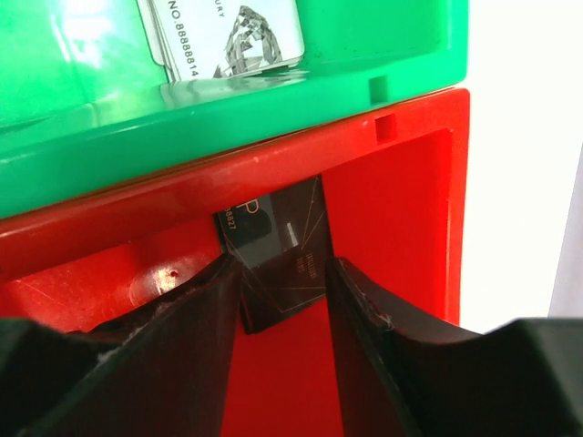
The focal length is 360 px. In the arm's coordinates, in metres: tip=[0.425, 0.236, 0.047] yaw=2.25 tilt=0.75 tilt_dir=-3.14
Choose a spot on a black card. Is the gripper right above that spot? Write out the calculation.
Black card: pixel (276, 232)
Going straight down, the gripper lands at: (262, 244)
Error right in the image: about 0.007 m
Error up in the image: about 0.004 m
Image right, in the arm's axes = (cos(yaw), sin(yaw)) = (cos(2.25), sin(2.25)) = (-0.628, 0.778)
Image up, in the arm's axes = (-sin(yaw), cos(yaw)) = (-0.778, -0.628)
Move = error right * image right + error up * image up = 0.007 * (-0.628, 0.778) + 0.004 * (-0.778, -0.628) = (-0.008, 0.003) m
Goal = tip + move = (0.425, 0.236) + (-0.008, 0.003) = (0.417, 0.239) m
Length of the move = sqrt((-0.008)^2 + 0.003^2) = 0.009 m
Lined up (within 0.02 m)? 0.009 < 0.02, so yes
